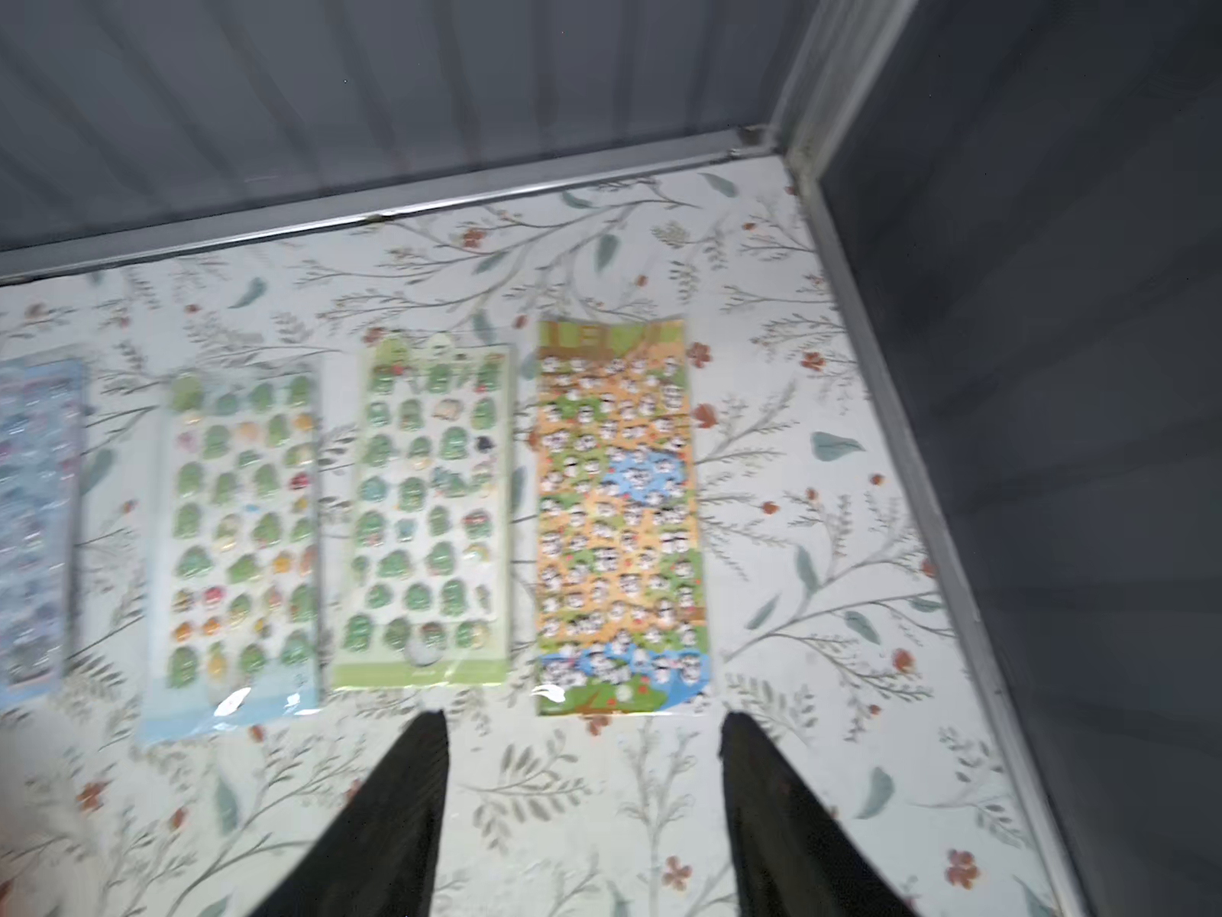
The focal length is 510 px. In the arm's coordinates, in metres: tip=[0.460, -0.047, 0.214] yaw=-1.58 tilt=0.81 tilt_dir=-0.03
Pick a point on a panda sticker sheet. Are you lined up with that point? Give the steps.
Panda sticker sheet: at (619, 568)
Spot straight below the gripper: (582, 679)
Offset right in the image ≈ 0.021 m
Offset up in the image ≈ 0.057 m
Image right, in the arm's axes = (cos(yaw), sin(yaw)) = (cos(-1.58), sin(-1.58)) = (-0.009, -1.000)
Image up, in the arm's axes = (-sin(yaw), cos(yaw)) = (1.000, -0.009)
Move = offset right × image right + offset up × image up = 0.021 × (-0.009, -1.000) + 0.057 × (1.000, -0.009) = (0.057, -0.022) m
Target = tip + move = (0.460, -0.047) + (0.057, -0.022) = (0.517, -0.069) m
Length of the move = √(0.057² + (-0.022)²) = 0.061 m
Lined up (within 0.02 m)? 0.061 ≥ 0.02, so no
